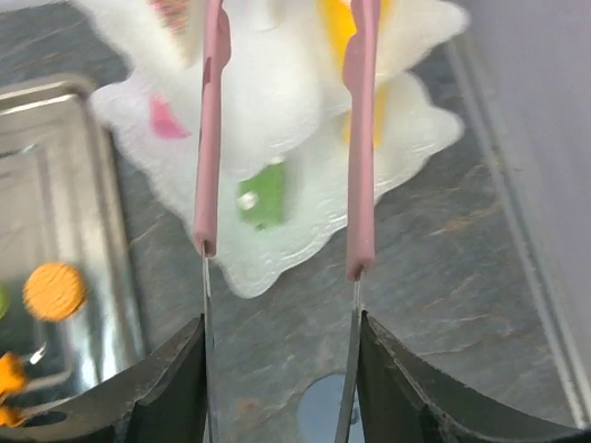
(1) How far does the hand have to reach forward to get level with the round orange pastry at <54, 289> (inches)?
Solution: 6.5 inches.
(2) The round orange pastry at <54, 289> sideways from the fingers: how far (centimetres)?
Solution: Left 19.7 centimetres.
